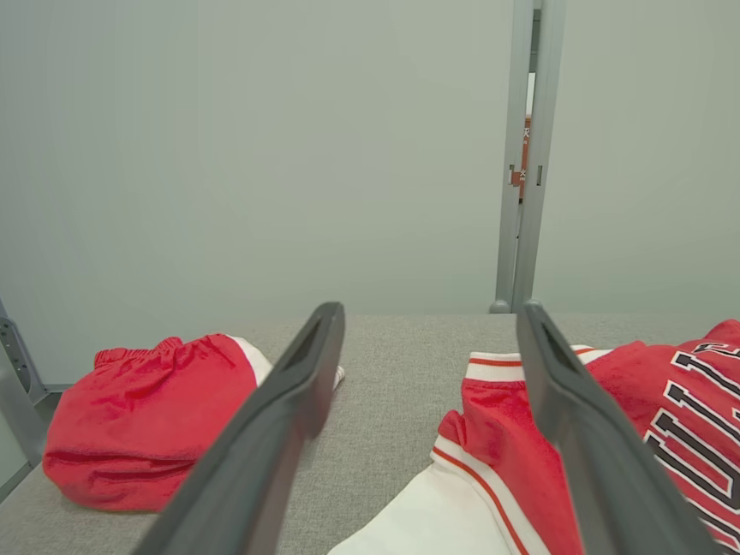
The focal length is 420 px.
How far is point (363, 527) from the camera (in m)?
0.245
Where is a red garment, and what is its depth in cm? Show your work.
Position in the image: (145, 412)
Endpoints: (73, 500), (201, 338)
Size in the image = sqrt((201 - 73)**2 + (500 - 338)**2) = 206 px
True size ~ 15.7 cm
Depth = focal length * true size / size in the image = 420 * 15.7 / 206 = 32.0 cm
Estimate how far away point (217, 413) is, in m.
0.290
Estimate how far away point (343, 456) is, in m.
0.293
